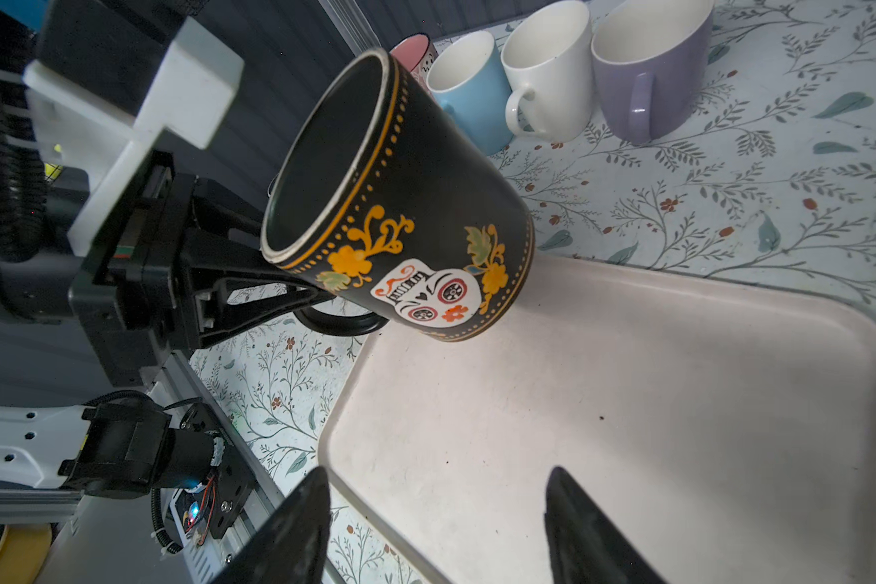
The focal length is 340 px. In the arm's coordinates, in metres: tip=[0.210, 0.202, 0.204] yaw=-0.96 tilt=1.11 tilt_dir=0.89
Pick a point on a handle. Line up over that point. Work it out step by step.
Handle: pixel (640, 105)
Spot straight below the gripper: (567, 504)
Gap right in the image ≈ 0.124 m
Gap up in the image ≈ 0.252 m
Image right, in the arm's axes = (cos(yaw), sin(yaw)) = (cos(-0.96), sin(-0.96)) = (0.574, -0.819)
Image up, in the arm's axes = (-sin(yaw), cos(yaw)) = (0.819, 0.574)
Move = gap right * image right + gap up * image up = 0.124 * (0.574, -0.819) + 0.252 * (0.819, 0.574) = (0.278, 0.043) m
Target = tip + move = (0.210, 0.202) + (0.278, 0.043) = (0.488, 0.245) m
Length of the move = sqrt(0.278^2 + 0.043^2) = 0.281 m
Lined up to begin with (within 0.02 m)? 0.281 >= 0.02, so no
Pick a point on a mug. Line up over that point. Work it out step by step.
Mug: pixel (396, 221)
Spot straight below the gripper: (567, 504)
Gap right in the image ≈ -0.010 m
Gap up in the image ≈ 0.087 m
Image right, in the arm's axes = (cos(yaw), sin(yaw)) = (cos(-0.96), sin(-0.96)) = (0.574, -0.819)
Image up, in the arm's axes = (-sin(yaw), cos(yaw)) = (0.819, 0.574)
Move = gap right * image right + gap up * image up = -0.010 * (0.574, -0.819) + 0.087 * (0.819, 0.574) = (0.066, 0.058) m
Target = tip + move = (0.210, 0.202) + (0.066, 0.058) = (0.276, 0.260) m
Length of the move = sqrt(0.066^2 + 0.058^2) = 0.088 m
Lined up to begin with (within 0.02 m)? 0.088 >= 0.02, so no
